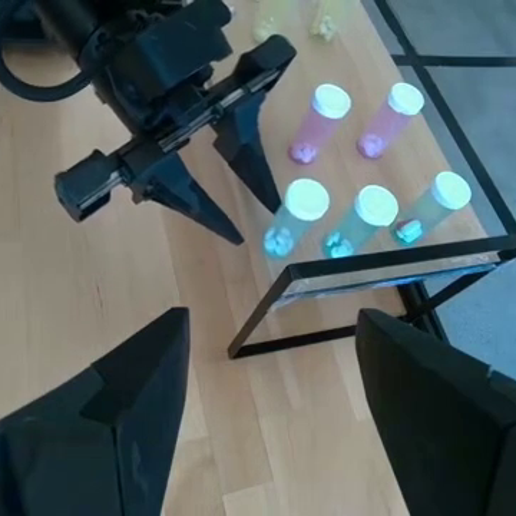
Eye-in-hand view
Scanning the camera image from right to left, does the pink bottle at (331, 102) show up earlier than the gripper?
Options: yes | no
yes
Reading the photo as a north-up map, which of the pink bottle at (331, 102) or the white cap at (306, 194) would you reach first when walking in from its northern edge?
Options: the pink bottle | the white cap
the pink bottle
